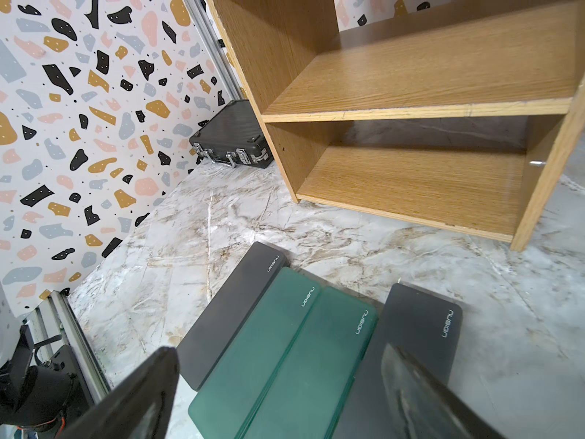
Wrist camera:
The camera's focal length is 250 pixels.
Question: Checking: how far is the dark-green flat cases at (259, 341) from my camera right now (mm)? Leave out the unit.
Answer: 297

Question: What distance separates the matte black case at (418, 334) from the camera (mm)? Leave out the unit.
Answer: 248

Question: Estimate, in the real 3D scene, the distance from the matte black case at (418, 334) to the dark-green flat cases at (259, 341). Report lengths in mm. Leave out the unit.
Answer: 175

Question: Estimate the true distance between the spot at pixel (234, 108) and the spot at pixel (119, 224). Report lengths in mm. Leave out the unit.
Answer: 451

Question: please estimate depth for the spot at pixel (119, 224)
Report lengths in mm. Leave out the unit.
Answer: 654

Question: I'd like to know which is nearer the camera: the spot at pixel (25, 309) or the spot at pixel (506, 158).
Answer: spot at pixel (506, 158)

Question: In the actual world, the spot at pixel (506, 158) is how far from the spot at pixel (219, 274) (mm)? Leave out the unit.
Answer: 459

